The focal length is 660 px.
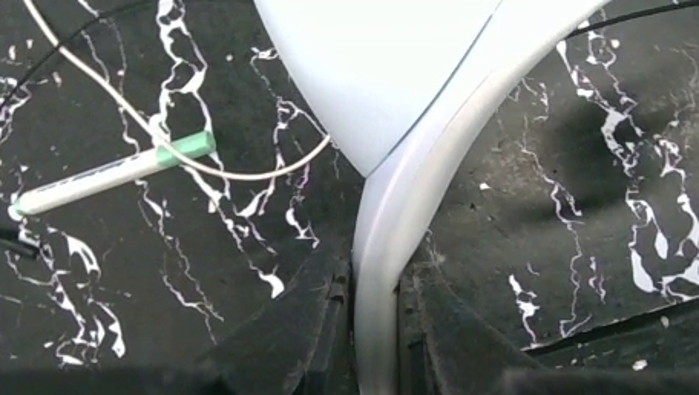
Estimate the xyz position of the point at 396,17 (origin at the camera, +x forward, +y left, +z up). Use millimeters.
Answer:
(107, -8, 30)

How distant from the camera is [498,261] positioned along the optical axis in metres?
0.361

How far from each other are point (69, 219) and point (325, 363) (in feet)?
1.134

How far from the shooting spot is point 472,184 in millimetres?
352

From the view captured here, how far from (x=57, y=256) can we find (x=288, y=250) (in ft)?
0.454

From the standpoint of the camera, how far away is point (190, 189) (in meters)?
0.375

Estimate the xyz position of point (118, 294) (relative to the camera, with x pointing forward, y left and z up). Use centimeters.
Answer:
(39.8, 13.5, -5.7)

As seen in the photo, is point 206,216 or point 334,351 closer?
point 334,351

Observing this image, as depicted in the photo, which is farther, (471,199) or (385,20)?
(471,199)

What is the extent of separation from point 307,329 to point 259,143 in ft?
0.912

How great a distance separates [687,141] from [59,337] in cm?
37.5

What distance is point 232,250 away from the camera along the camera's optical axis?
38.1 cm

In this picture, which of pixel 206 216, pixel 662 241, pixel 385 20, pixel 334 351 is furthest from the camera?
pixel 206 216

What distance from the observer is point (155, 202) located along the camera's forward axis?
38.0 centimetres

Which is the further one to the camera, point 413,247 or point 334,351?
point 413,247

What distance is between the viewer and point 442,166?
0.355ft

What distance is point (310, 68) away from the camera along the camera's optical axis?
0.117 meters

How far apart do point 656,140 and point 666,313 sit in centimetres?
9.7

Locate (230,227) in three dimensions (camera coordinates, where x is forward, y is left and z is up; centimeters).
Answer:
(37.7, 6.6, -1.6)

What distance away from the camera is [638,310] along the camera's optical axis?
0.357 m

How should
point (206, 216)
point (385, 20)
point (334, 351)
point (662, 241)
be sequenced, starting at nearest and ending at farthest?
point (334, 351)
point (385, 20)
point (662, 241)
point (206, 216)

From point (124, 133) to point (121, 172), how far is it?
0.070 ft

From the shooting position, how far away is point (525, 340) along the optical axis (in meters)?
0.370
